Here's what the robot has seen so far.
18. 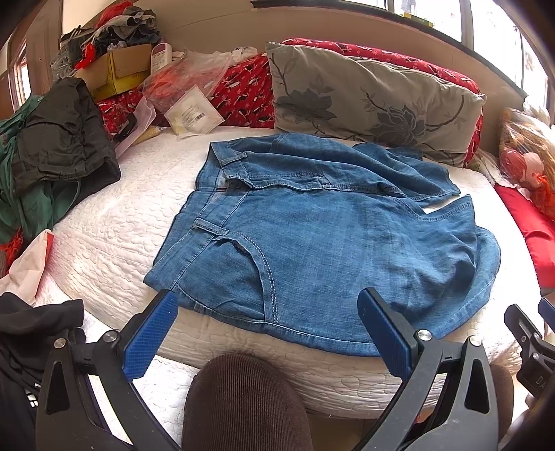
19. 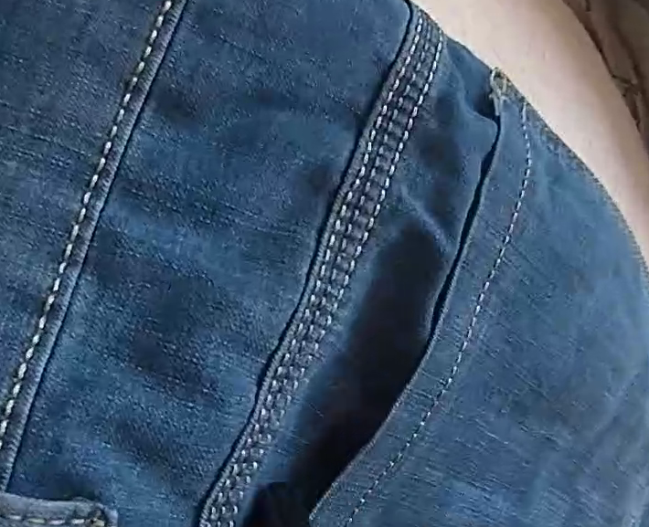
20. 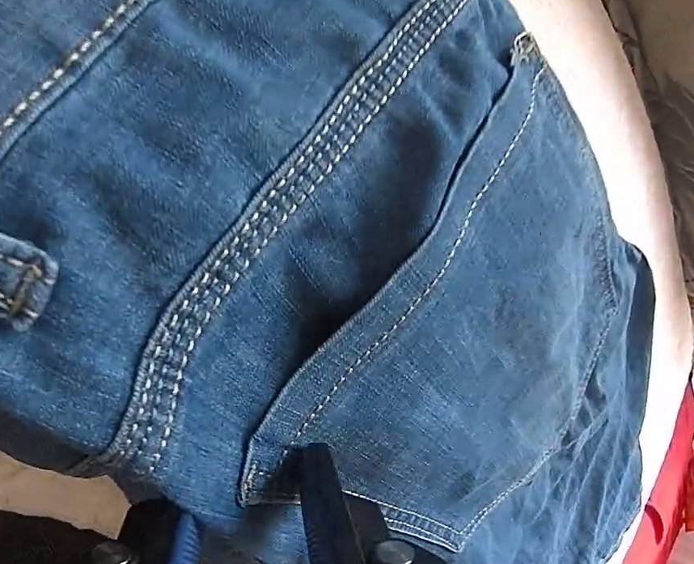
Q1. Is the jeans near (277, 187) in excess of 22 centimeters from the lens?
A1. no

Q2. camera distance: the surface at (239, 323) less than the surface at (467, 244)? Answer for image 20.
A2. yes

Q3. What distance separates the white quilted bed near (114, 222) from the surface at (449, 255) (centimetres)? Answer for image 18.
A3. roughly 54.1 centimeters

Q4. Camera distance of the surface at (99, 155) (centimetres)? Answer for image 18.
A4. roughly 36.0 centimeters

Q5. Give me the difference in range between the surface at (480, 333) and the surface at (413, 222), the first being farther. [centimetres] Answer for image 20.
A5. roughly 2.4 centimeters

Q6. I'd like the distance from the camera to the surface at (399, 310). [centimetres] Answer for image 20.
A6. roughly 11.8 centimeters

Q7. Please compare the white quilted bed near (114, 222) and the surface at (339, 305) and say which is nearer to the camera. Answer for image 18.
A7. the surface at (339, 305)

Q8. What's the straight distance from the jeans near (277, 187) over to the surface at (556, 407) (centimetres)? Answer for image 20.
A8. roughly 15.7 centimeters

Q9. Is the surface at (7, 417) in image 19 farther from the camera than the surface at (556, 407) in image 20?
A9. no

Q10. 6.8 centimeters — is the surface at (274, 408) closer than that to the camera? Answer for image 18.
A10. no

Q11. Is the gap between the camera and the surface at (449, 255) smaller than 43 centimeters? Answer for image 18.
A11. yes

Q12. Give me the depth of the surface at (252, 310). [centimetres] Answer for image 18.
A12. roughly 22.2 centimeters

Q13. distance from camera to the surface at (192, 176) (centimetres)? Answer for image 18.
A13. roughly 38.9 centimeters

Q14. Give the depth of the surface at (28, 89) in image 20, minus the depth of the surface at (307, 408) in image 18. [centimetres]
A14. -14.9 centimeters

